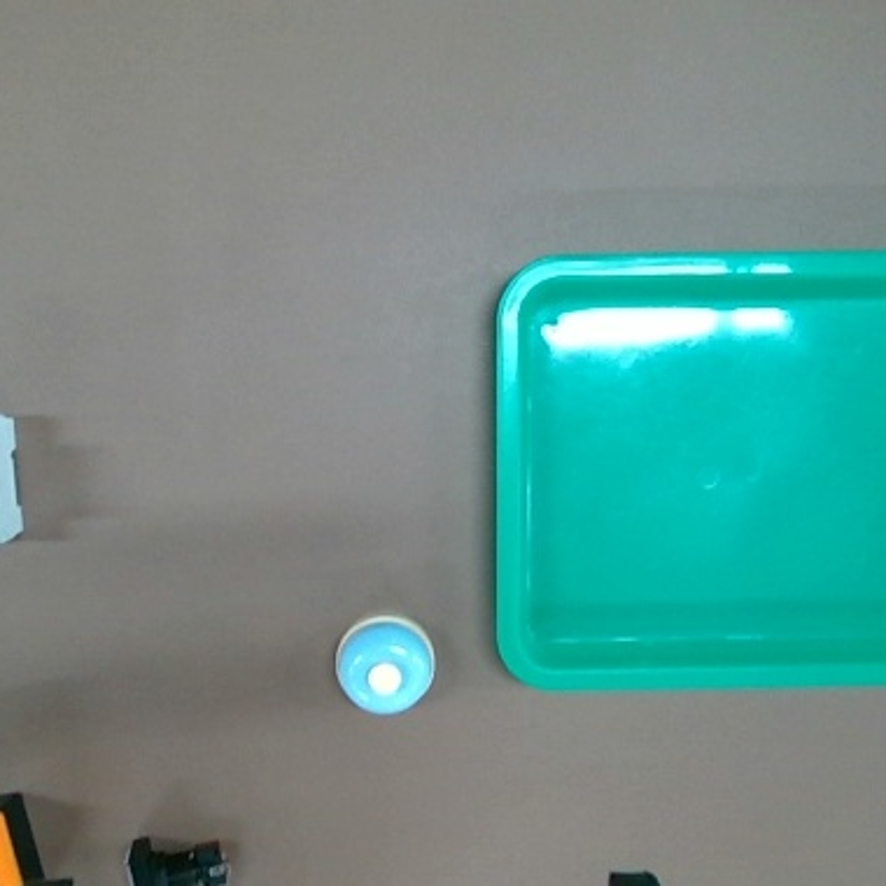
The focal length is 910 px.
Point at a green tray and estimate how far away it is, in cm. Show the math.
Position in the image: (772, 455)
Edge pixels: (774, 255), (781, 684)
Size in the image = sqrt((781 - 774)^2 + (684 - 255)^2) = 429 px
Actual size: about 26.0 cm
Depth = focal length * actual size / size in the image = 910 * 26.0 / 429 = 55.2 cm
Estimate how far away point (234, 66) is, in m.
0.527
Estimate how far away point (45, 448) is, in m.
0.570
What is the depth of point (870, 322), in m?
0.552
